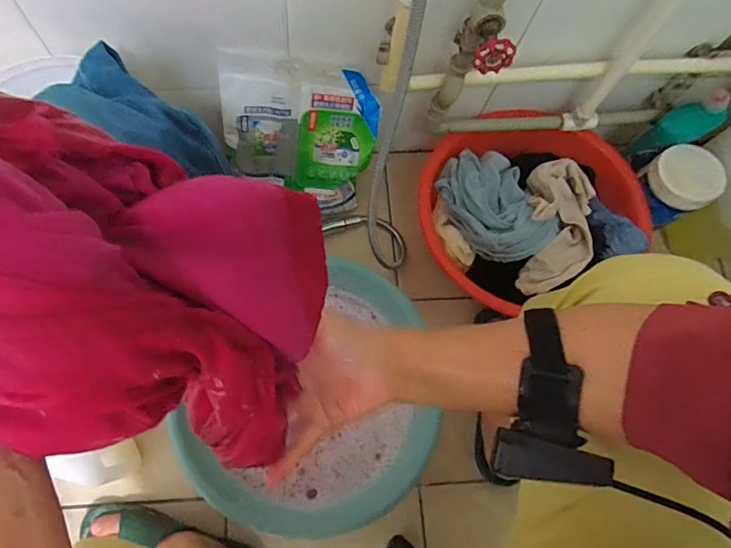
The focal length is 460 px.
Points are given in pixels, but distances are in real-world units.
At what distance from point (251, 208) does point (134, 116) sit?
348mm

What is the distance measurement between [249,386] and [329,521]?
47.9cm

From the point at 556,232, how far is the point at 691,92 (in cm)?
30.5

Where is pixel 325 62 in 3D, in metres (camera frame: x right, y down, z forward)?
(-0.061, -0.314, 0.683)

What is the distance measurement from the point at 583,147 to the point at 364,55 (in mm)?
413

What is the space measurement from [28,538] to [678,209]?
0.93m

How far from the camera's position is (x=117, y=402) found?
194mm

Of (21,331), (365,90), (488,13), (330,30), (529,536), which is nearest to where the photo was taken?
(21,331)

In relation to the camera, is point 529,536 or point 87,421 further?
point 529,536

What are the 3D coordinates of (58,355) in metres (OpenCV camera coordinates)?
(-0.102, 0.027, 0.144)

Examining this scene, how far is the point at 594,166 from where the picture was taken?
2.734ft

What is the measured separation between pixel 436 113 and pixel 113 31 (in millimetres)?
492

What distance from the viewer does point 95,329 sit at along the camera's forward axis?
0.16 m

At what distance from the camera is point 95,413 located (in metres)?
0.19

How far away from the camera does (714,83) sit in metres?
0.76

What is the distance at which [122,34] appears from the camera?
63.6 cm

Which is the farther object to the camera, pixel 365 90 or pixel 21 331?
pixel 365 90

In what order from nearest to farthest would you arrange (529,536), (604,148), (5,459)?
(5,459)
(529,536)
(604,148)

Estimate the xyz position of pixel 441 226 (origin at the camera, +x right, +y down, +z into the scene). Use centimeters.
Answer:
(12.4, -8.0, 78.8)

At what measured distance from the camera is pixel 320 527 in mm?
665

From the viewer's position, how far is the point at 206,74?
698 millimetres

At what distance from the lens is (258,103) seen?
717 millimetres

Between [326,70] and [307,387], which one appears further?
[326,70]
